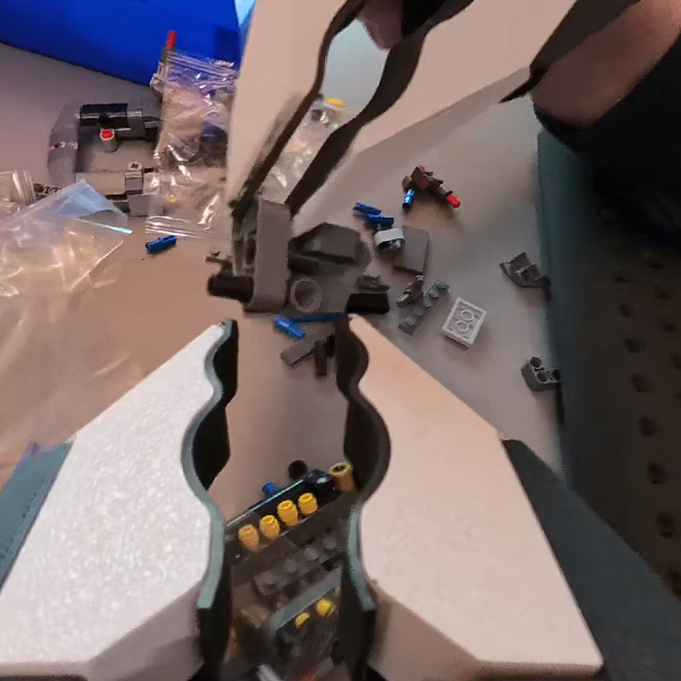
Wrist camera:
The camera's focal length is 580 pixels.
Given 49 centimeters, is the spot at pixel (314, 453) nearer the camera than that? yes
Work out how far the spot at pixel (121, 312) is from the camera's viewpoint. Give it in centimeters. 26.0 centimeters
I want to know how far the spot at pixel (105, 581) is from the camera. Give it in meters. 0.067 meters
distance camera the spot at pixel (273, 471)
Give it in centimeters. 23.3 centimeters
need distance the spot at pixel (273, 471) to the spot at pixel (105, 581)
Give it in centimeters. 16.8 centimeters
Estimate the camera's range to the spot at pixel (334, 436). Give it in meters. 0.249 meters
